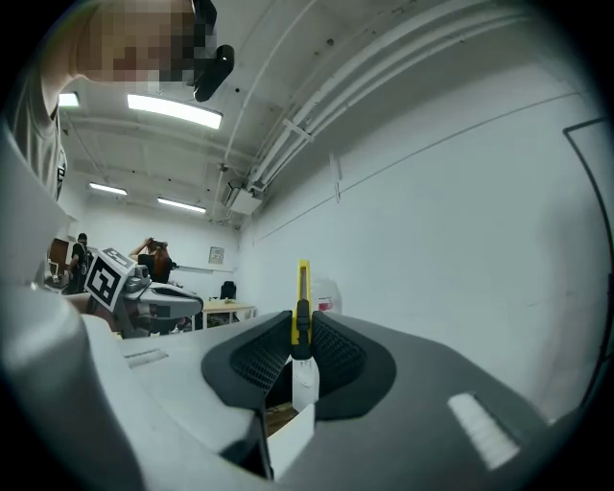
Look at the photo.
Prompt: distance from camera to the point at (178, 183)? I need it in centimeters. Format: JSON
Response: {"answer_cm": 265.7}

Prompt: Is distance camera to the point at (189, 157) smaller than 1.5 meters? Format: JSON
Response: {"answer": false}

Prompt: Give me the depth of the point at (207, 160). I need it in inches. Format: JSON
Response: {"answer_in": 81.2}

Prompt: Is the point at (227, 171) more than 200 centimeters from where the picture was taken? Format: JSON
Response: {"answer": true}

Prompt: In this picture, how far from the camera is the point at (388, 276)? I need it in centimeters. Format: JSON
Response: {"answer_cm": 87.3}

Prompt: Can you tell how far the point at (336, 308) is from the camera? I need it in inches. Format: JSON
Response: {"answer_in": 43.8}

